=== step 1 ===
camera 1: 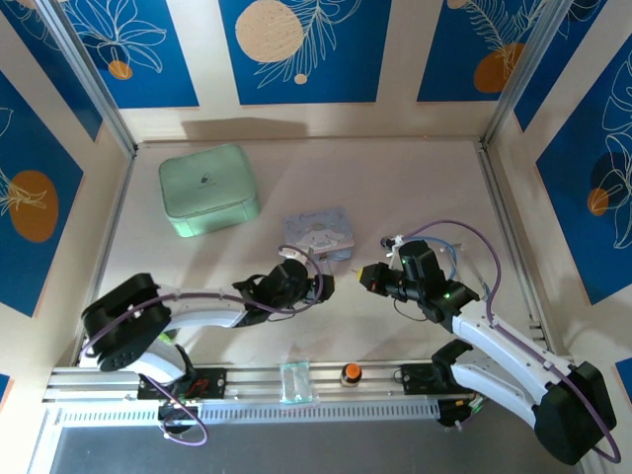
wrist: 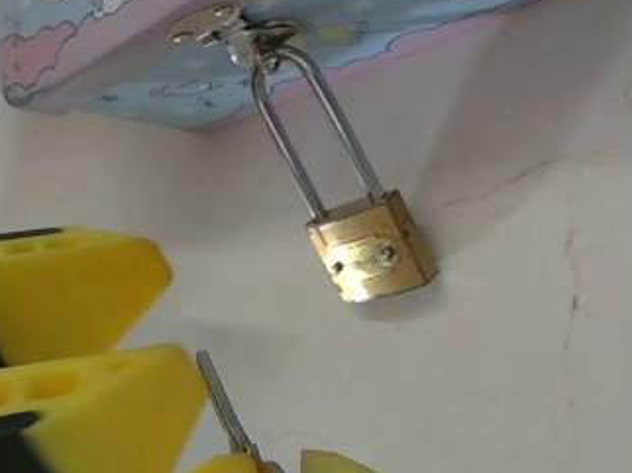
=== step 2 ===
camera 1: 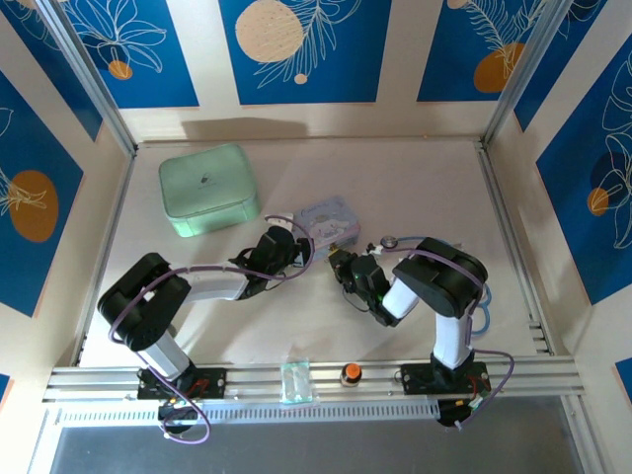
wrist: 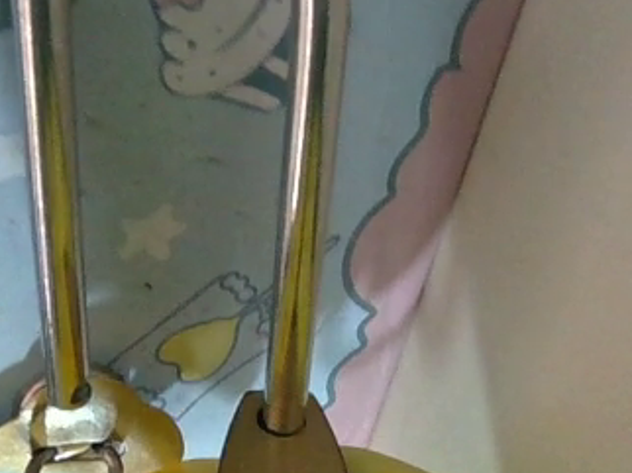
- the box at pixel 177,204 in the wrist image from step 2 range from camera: 0.080 meters
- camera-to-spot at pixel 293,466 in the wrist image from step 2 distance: 0.071 meters
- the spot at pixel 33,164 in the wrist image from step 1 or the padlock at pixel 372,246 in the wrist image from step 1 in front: The padlock at pixel 372,246 in the wrist image from step 1
